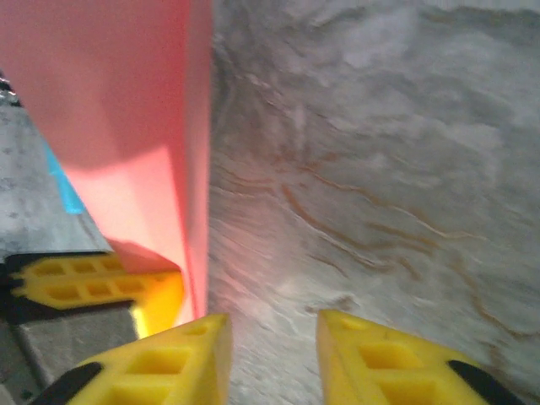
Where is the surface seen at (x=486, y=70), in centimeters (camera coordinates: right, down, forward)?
(5.4, -3.3, 8.2)

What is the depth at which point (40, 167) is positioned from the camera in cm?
45.9

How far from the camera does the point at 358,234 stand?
112mm

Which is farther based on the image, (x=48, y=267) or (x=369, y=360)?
(x=48, y=267)

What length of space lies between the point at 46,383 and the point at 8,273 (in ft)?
0.14

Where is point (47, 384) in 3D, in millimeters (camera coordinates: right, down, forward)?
(-76, 62, 111)

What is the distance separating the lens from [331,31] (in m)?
0.11

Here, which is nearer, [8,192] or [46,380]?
[46,380]

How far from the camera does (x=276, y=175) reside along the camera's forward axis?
5.39 inches

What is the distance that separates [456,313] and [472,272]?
0.01m

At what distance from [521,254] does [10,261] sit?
0.17m

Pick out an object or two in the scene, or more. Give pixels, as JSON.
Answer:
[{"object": "paper", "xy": [144, 126]}]

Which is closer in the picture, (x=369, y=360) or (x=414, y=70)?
(x=369, y=360)

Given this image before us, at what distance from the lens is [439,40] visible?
8.9 centimetres

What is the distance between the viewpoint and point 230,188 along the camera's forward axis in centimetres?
15.9

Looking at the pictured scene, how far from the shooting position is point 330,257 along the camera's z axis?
4.77 inches

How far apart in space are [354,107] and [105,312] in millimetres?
111

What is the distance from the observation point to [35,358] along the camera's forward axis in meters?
0.10
